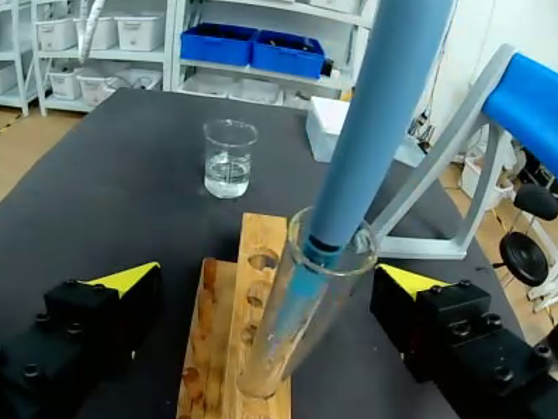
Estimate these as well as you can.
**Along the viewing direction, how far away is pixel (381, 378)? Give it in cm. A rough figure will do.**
23 cm.

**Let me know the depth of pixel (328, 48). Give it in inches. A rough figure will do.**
78 in.

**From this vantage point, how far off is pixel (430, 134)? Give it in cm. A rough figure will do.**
241 cm.

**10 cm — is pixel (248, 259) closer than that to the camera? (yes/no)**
No.

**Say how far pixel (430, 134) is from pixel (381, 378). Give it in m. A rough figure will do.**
2.67 m.

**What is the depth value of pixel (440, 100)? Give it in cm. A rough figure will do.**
224 cm.

